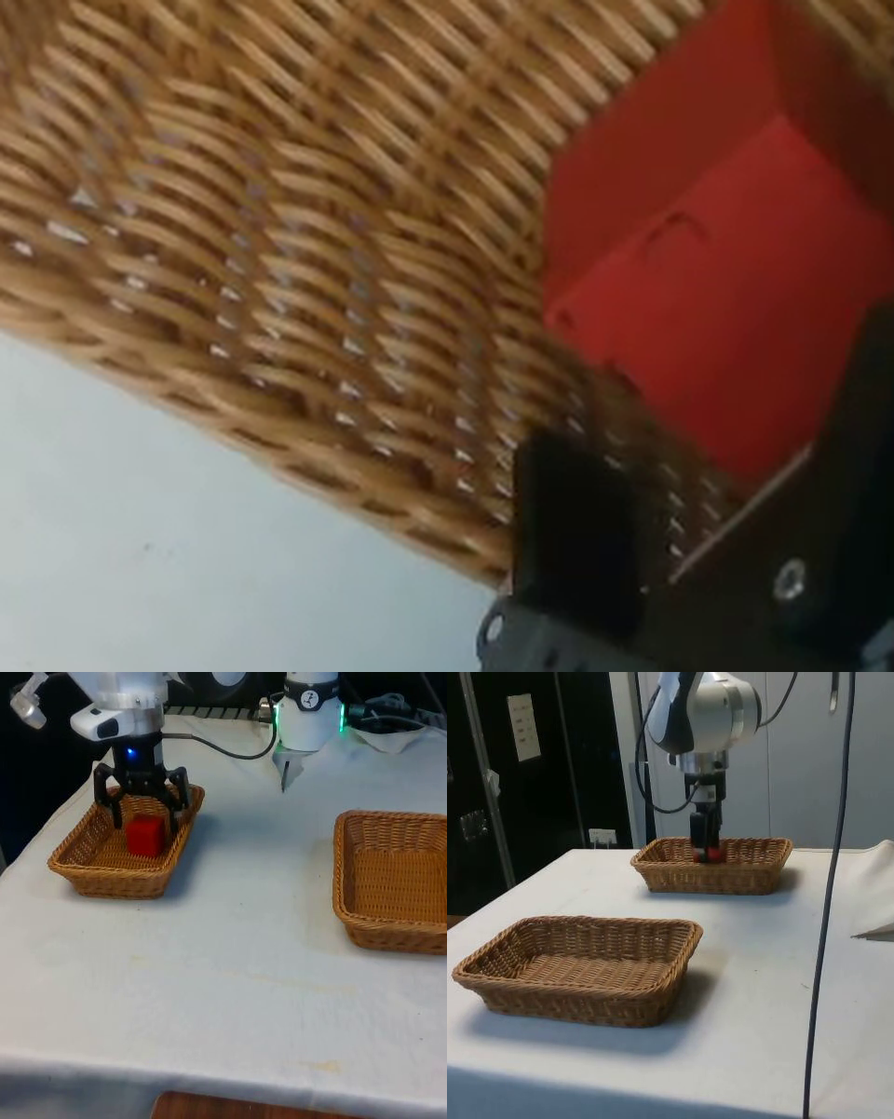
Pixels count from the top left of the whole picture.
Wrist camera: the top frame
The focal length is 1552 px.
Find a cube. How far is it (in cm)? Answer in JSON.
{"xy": [738, 265], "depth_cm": 23.0}
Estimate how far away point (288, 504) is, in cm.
35.0
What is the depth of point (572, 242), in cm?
24.5
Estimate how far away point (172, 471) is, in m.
0.344
